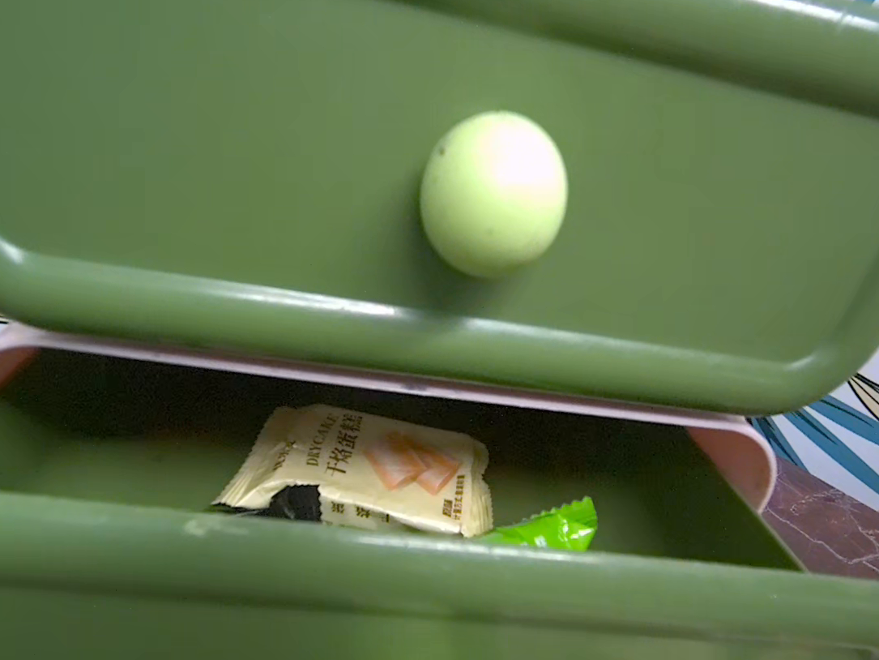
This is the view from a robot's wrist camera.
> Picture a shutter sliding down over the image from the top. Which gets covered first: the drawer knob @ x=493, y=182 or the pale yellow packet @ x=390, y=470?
the drawer knob
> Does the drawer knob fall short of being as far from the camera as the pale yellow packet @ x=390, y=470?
yes
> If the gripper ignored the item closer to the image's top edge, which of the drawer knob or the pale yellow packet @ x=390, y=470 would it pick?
the pale yellow packet
